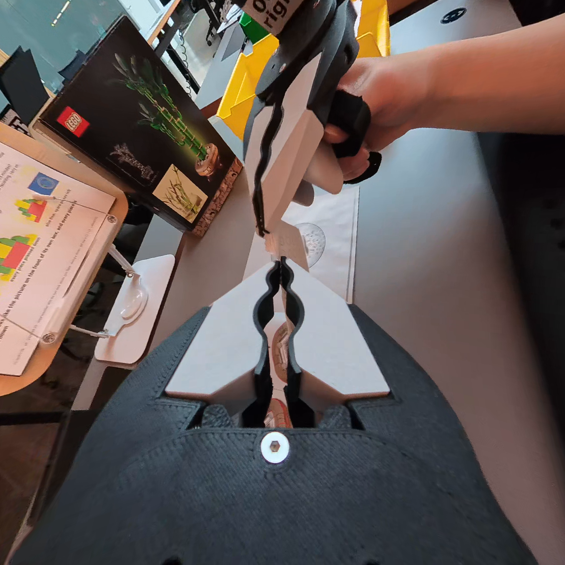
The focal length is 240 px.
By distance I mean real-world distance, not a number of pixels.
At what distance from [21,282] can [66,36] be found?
5.65m

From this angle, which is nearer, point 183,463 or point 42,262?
point 183,463

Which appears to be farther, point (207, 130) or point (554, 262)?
point (207, 130)

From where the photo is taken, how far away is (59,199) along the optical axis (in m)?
0.34

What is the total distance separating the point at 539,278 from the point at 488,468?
15.6 cm

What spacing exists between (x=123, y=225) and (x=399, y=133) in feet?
8.85

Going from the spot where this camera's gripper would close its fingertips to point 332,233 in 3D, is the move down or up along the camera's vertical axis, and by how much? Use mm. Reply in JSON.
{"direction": "up", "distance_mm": 55}

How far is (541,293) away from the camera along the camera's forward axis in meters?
0.19

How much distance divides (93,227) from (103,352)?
0.26 m

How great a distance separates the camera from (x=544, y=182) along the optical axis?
8.67 inches

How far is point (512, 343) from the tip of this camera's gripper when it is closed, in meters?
0.21

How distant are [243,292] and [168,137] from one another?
417 millimetres

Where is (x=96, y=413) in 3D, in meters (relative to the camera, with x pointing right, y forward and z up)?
(-0.302, 0.385, -0.213)

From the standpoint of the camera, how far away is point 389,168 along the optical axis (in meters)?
0.34

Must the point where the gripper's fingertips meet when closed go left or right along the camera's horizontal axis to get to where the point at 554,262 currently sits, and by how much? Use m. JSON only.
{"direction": "right", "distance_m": 0.222}

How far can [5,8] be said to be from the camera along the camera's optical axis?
9.778ft

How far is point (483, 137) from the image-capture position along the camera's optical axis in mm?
276

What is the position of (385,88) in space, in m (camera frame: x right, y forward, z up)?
(0.070, 0.163, 0.133)

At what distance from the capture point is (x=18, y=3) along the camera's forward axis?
309.2 centimetres

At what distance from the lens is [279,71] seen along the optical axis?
16.0 centimetres

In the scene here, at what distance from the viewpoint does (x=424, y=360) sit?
0.23 meters

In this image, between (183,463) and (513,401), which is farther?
(513,401)

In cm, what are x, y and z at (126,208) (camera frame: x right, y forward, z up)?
(-27.1, 41.3, 12.8)

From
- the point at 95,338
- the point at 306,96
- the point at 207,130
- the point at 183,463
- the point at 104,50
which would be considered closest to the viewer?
the point at 183,463

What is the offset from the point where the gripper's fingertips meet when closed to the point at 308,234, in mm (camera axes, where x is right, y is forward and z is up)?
(40, 203, 57)

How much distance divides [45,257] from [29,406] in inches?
102.35

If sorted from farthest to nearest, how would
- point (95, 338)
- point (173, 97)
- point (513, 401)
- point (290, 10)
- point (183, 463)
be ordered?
point (95, 338) > point (173, 97) > point (513, 401) > point (290, 10) > point (183, 463)
